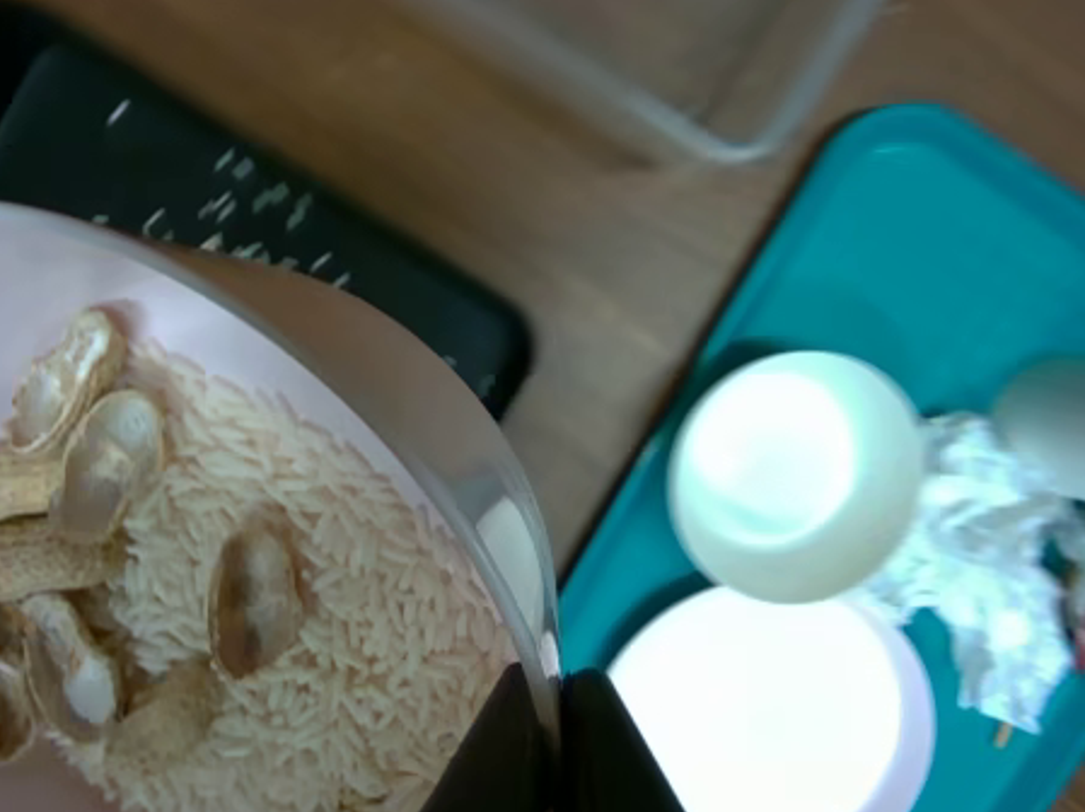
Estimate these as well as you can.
Could a parallel gripper set to 2 inches close around the small bowl at pixel (798, 455)? Reply YES or NO.
=> NO
Depth of the small bowl at pixel (798, 455) from the viewer in inches?
=> 15.2 inches
